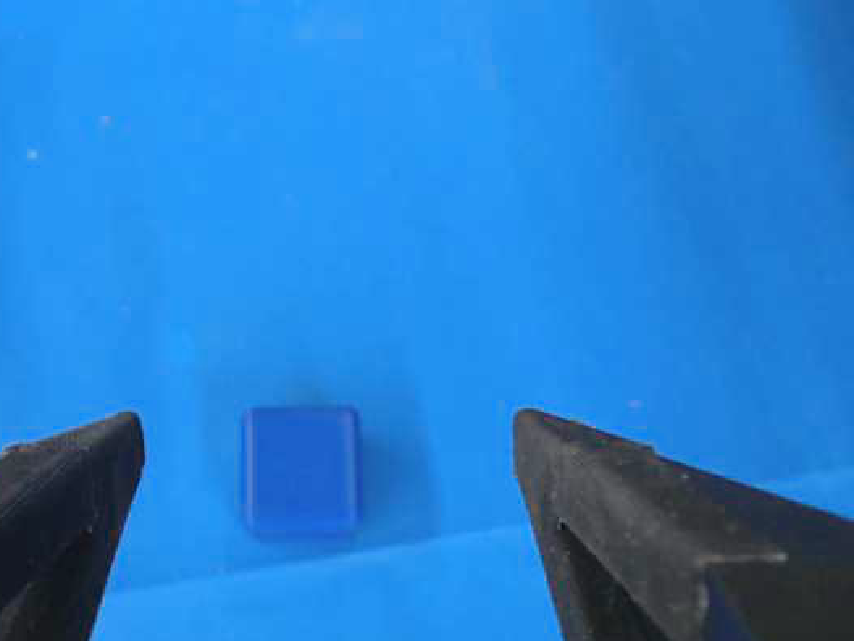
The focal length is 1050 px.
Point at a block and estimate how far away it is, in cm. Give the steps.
Pixel: (301, 470)
Edges: (241, 474), (360, 474)
Apparent size = 360 − 241 = 119 px
Real size ≈ 4.1 cm
Distance = focal length × real size / apparent size = 1050 × 4.1 / 119 = 36.2 cm
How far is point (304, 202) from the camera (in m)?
0.430
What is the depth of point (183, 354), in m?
0.411
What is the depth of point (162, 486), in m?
0.396
